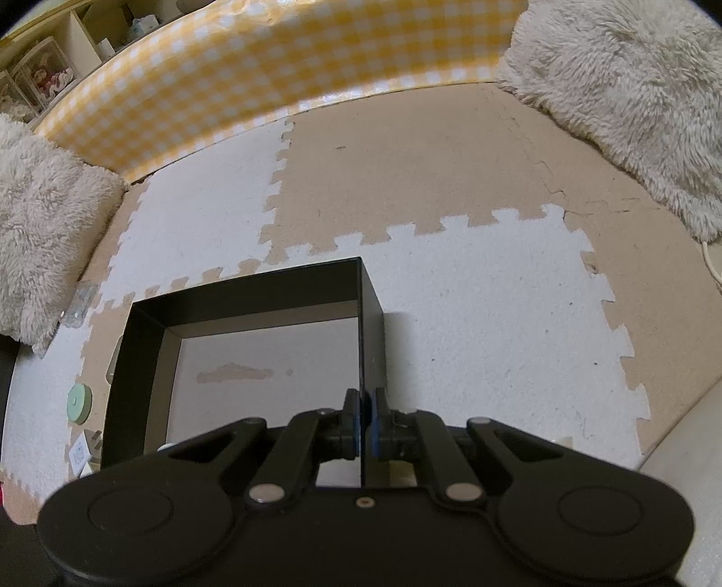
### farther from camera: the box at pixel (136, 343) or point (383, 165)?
point (383, 165)

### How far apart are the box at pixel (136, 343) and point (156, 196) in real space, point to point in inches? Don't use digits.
thirteen inches

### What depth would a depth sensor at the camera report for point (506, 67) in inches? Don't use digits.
thirteen inches

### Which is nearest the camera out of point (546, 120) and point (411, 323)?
point (411, 323)

